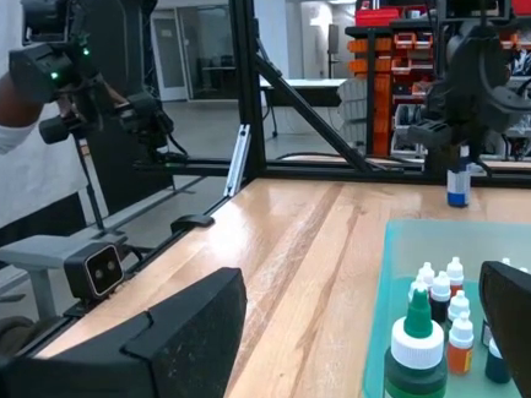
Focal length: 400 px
1. Tool tip moves 20 cm along its heading. Still short of the white cap at 416,353 afterwards?
nope
2. Is the small bottle at 462,336 left or right of the robot hand? Use a full sentence.
Horizontally, the small bottle at 462,336 is offset from the gripper to the right.
3. Alignment to the white cap at 416,353, two components please: lateral and vertical. Use a full sentence.
To face the white cap at 416,353 head-on, the hand should translate 3.7 cm right and 8.8 cm down.
4. In the end effector frame, what up/down move lines me up with the small bottle at 462,336? Use a full sentence.
Seen from the wrist camera, the small bottle at 462,336 sits off the gripper axis vertically, at 13.3 cm down.
5. How far forward must the end effector still travel before its fingertips draw even with the small bottle at 462,336? Use a full sentence.
The fingertips would draw even with the small bottle at 462,336 after a forward move of 14.3 cm.
